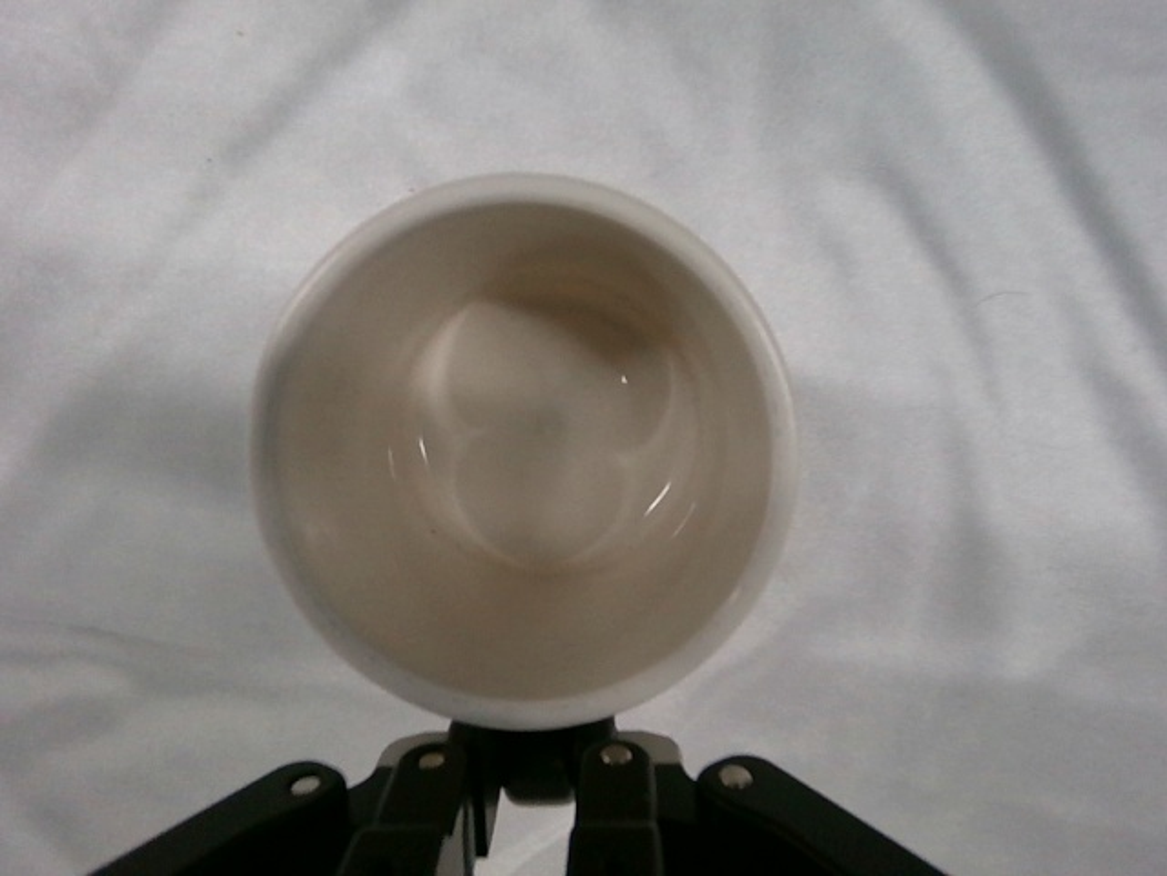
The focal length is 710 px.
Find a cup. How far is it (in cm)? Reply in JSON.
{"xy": [524, 420], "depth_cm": 19.9}
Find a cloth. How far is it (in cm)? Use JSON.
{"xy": [930, 177], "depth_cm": 24.2}
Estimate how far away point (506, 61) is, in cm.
25.0
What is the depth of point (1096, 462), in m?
0.243
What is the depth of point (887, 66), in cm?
24.2
